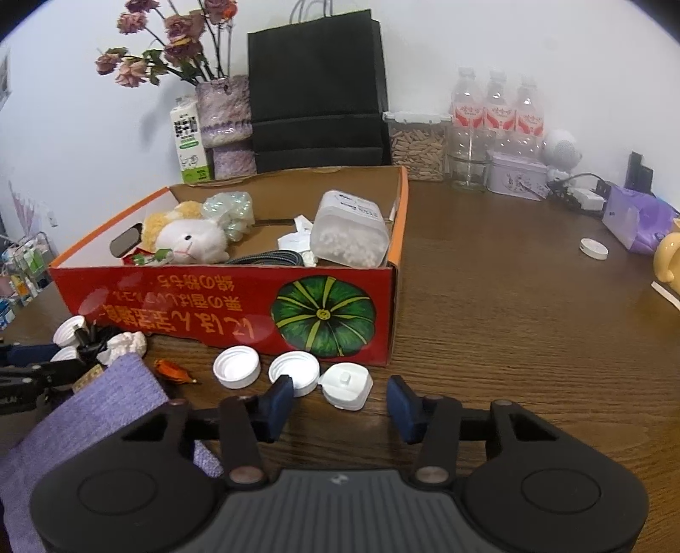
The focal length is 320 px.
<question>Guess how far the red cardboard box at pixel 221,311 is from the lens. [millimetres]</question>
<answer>That's 185 mm.</answer>
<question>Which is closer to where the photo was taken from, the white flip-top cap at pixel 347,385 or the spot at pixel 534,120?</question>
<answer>It's the white flip-top cap at pixel 347,385.</answer>
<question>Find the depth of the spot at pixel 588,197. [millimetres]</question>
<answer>About 408 mm from the camera.</answer>
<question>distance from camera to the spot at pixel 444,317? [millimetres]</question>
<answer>226 mm or so.</answer>
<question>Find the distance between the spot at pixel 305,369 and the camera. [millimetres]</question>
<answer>About 182 mm.</answer>
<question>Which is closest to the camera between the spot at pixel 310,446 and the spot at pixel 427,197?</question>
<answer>The nearer one is the spot at pixel 310,446.</answer>
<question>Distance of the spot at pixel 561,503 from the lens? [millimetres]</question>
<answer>39 mm.</answer>
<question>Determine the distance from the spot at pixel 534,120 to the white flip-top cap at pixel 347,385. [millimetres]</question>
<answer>It comes to 590 mm.</answer>
